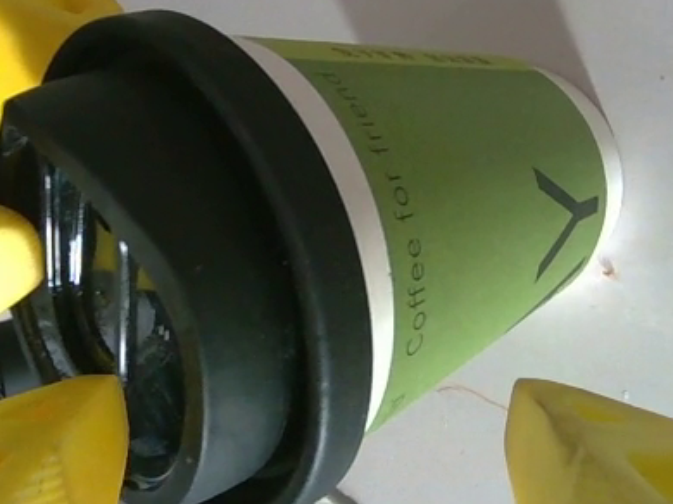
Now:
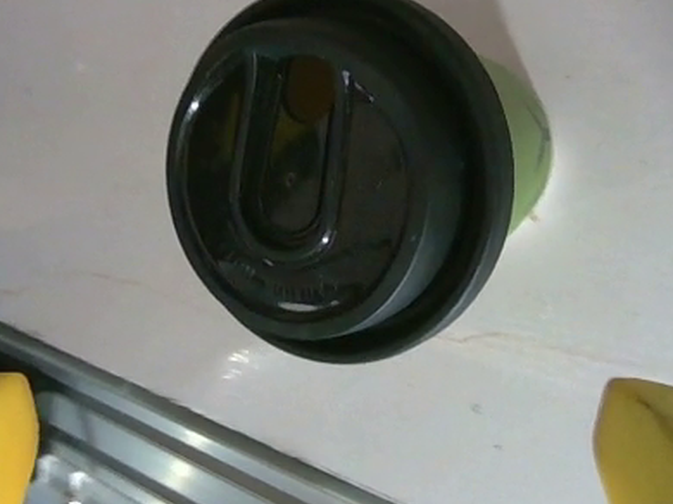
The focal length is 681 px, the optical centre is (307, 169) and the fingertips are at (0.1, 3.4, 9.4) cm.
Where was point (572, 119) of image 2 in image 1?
[666, 142]
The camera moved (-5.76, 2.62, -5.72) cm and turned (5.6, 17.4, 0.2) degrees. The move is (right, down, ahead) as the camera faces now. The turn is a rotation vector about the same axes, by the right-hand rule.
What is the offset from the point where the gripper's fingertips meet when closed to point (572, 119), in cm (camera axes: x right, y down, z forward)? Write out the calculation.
In image 1: (666, 142)
Lens distortion: small
Without the rotation = (666, 142) rotated by (-5.6, -17.4, -0.2) degrees = (432, 208)
Shift in x = 432 − 572 = -140 px
Pixels from centre = 432 − 307 = 125 px
Depth = (focal length × move right − pixels from centre × move ahead) ÷ shift = (681 × (-5.76) − 125 × (-5.72)) ÷ (-140) = (-3922.56 − (-715)) ÷ (-140) = -3207.56 ÷ (-140) = 22.9 cm
Right of the camera = (x − centre x) × depth ÷ focal length = (572 − 307) × 22.9 ÷ 681 = 8.9 cm
Down from the camera = (y − centre y) × depth ÷ focal length = (119 − 169) × 22.9 ÷ 681 = -1.7 cm
From the fingertips = (right, down, depth) − fingertips = (8.9, -1.7, 22.9) − (0.1, 3.4, 9.4) = (8.8, -5.1, 13.5) cm
Between the fingers? no
